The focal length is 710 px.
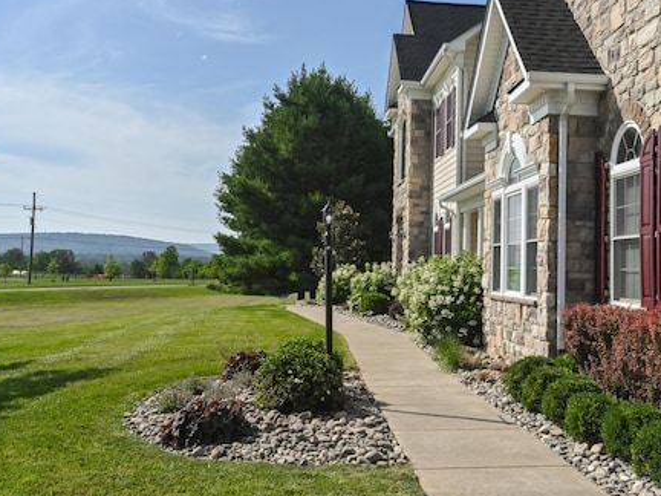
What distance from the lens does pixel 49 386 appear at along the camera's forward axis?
9.38 meters

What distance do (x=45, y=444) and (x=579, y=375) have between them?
523cm

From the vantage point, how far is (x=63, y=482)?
5.40 metres

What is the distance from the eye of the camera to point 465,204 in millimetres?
16418

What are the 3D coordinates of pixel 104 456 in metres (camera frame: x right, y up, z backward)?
(-1.84, -1.70, -6.05)

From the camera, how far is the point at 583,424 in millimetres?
6356

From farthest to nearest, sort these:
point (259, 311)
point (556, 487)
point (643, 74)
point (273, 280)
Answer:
point (273, 280) → point (259, 311) → point (643, 74) → point (556, 487)

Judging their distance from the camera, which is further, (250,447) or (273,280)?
(273,280)

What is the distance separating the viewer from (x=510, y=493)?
5.16 meters

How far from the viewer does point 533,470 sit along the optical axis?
569 centimetres

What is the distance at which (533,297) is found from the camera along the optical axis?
30.8 feet

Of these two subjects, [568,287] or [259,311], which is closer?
[568,287]

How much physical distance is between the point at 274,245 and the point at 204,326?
57.6ft

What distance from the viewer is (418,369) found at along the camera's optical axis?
34.4ft

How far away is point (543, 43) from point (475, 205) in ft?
22.4

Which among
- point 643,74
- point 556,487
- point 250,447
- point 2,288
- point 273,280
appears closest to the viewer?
point 556,487

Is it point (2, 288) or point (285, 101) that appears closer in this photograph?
point (285, 101)

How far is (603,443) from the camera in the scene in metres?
6.11

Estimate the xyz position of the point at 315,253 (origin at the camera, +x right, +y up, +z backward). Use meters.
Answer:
(-0.51, -0.18, -25.84)

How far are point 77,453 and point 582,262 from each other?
19.8ft

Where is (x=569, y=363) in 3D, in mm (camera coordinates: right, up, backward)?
(2729, -1315, -8041)

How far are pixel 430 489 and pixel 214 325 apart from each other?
11.6m

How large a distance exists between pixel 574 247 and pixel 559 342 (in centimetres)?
119
